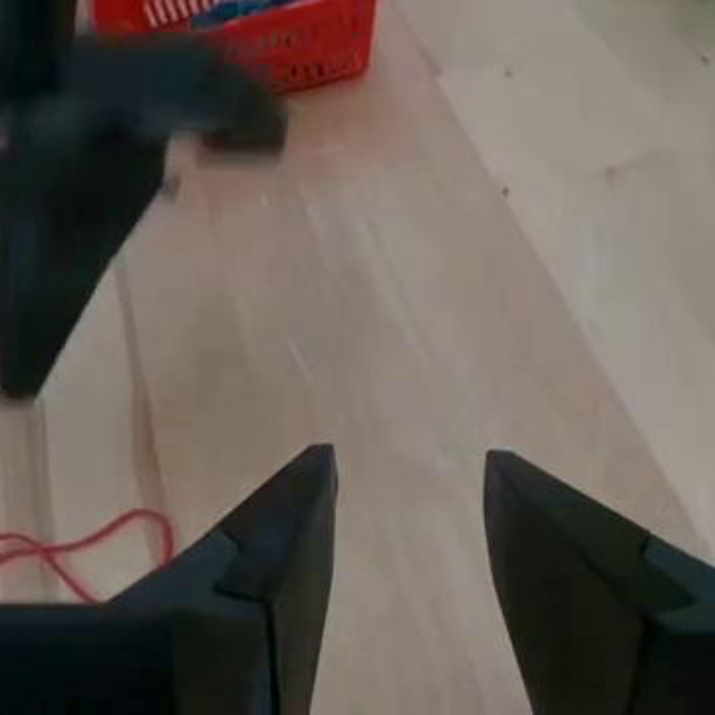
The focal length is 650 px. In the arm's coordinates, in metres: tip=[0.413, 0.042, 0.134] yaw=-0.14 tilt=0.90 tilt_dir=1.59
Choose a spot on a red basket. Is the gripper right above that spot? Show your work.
Red basket: at (300, 42)
Where the gripper would land: (461, 605)
Offset right in the picture ≈ -0.058 m
Offset up in the picture ≈ 0.271 m
Picture right, in the arm's axes = (cos(yaw), sin(yaw)) = (cos(-0.14), sin(-0.14)) = (0.990, -0.140)
Picture up, in the arm's axes = (-sin(yaw), cos(yaw)) = (0.140, 0.990)
Move = offset right × picture right + offset up × picture up = -0.058 × (0.990, -0.140) + 0.271 × (0.140, 0.990) = (-0.019, 0.276) m
New position = tip + move = (0.413, 0.042) + (-0.019, 0.276) = (0.394, 0.318) m
Distance to move = √((-0.019)² + 0.276²) = 0.277 m
Lined up (within 0.02 m)? 0.277 ≥ 0.02, so no
